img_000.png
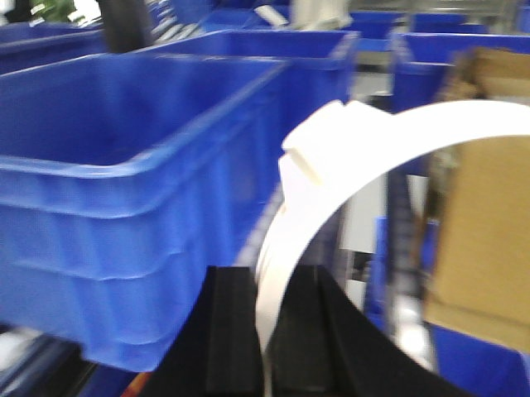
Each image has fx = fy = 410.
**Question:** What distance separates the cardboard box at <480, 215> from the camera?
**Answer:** 12 inches

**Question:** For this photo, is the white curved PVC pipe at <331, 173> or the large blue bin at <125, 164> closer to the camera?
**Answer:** the white curved PVC pipe

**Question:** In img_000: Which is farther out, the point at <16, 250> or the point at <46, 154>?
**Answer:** the point at <46, 154>

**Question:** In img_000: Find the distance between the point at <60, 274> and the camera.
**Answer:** 11 inches

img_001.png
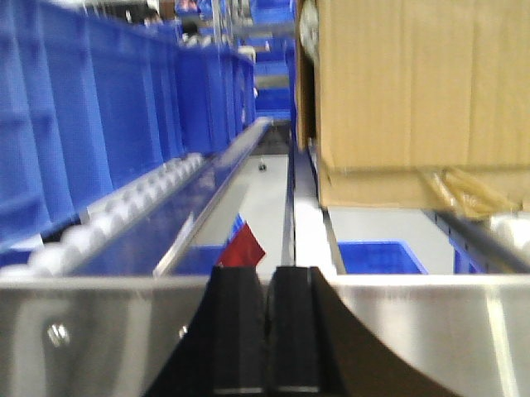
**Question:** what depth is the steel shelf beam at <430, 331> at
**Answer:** 6 inches

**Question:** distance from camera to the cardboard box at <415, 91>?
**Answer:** 12 inches

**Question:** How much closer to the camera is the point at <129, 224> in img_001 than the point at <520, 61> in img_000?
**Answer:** 5 inches

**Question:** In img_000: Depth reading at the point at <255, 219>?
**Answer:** 20 inches

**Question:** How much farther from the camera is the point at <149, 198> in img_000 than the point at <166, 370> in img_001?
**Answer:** 7 inches

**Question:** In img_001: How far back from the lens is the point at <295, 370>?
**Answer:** 3 inches

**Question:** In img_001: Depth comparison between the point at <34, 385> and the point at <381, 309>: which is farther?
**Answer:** the point at <34, 385>

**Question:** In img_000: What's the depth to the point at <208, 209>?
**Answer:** 14 inches

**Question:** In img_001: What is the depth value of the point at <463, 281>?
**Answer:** 6 inches

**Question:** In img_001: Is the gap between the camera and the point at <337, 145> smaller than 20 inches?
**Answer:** yes

